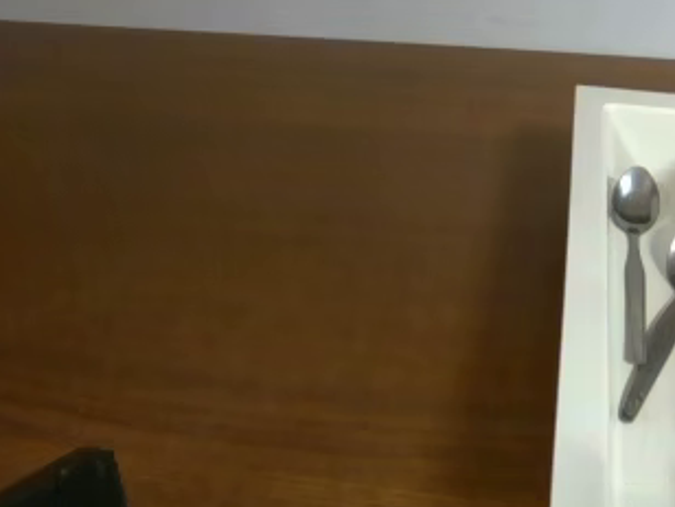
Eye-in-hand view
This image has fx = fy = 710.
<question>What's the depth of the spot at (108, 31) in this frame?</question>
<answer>Roughly 68.4 cm</answer>
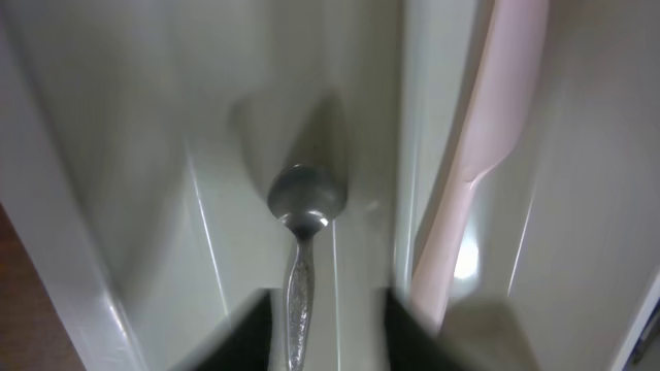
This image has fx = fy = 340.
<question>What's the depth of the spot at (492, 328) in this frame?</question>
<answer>Roughly 16.9 cm</answer>
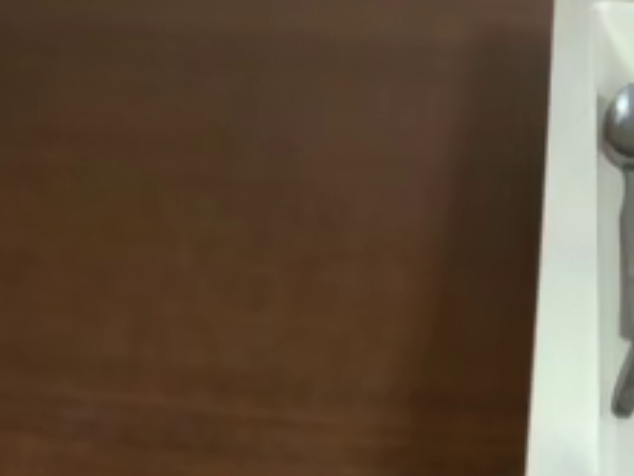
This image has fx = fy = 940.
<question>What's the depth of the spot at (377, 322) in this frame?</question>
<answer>Roughly 33.5 cm</answer>
